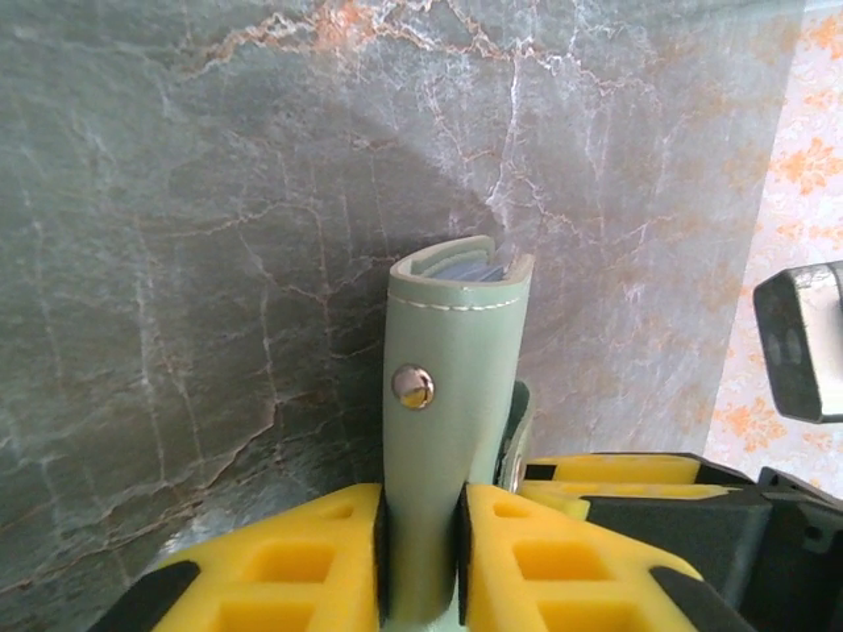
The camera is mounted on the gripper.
Operator: Q: in the gripper frame, how should the end effector translate to align with the silver snap stud @ (411, 381)?
Robot: 0.2 centimeters to the left and 3.0 centimeters up, roughly.
Operator: What is the depth value of the silver snap stud @ (411, 381)?
Robot: Approximately 7.7 centimeters.
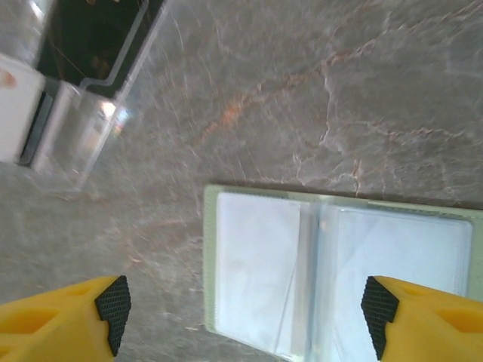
Operator: Q: in the gripper frame, how should the end effector translate to align with the black VIP card @ (87, 30)?
Robot: 10.2 centimeters to the left and 7.6 centimeters up, roughly.
Operator: What is the depth value of the black VIP card @ (87, 30)?
Robot: Approximately 18.9 centimeters.
